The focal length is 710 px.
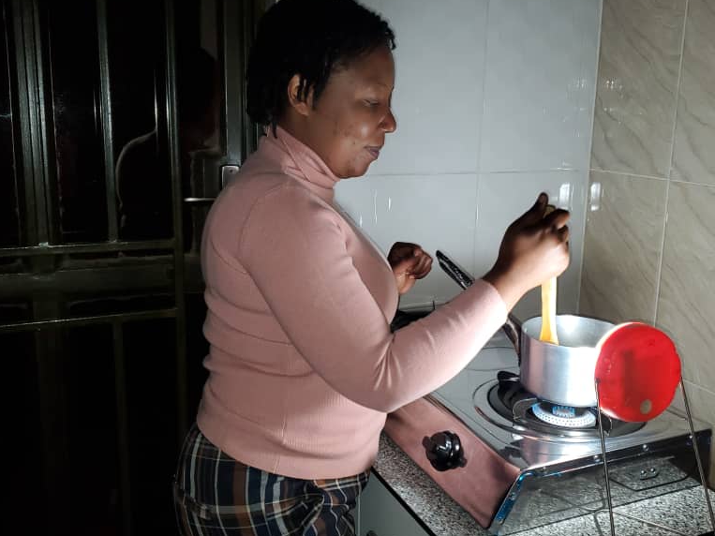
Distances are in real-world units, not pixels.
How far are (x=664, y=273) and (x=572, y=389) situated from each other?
2.07ft

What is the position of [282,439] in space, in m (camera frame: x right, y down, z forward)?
(-0.10, 0.22, 0.92)

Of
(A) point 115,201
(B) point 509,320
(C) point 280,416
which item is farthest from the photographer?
(A) point 115,201

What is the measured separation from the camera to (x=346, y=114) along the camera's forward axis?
879 mm

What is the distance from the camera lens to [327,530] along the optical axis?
95 cm

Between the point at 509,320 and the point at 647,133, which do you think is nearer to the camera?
the point at 509,320

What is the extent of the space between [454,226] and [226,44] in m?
0.62

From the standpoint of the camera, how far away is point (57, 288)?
4.59ft

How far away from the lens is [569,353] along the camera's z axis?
95cm

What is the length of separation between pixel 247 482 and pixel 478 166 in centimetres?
92

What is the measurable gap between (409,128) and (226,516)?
0.87 metres

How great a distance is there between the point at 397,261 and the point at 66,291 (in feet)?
2.26

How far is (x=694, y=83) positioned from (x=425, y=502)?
953 mm

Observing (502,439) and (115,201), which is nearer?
(502,439)

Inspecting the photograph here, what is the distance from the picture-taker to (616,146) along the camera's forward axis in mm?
1588

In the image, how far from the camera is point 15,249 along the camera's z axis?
53.3 inches

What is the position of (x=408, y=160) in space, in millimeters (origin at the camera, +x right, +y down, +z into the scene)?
(108, -229, 1497)

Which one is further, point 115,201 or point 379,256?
point 115,201

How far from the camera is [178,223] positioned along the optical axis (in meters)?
1.45

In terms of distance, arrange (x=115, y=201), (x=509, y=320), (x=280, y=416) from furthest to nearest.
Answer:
(x=115, y=201)
(x=509, y=320)
(x=280, y=416)

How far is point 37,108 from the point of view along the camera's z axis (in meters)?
1.31

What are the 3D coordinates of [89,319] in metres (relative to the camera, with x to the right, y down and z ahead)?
(-0.54, 0.10, 1.43)

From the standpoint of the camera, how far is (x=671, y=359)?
0.89 meters
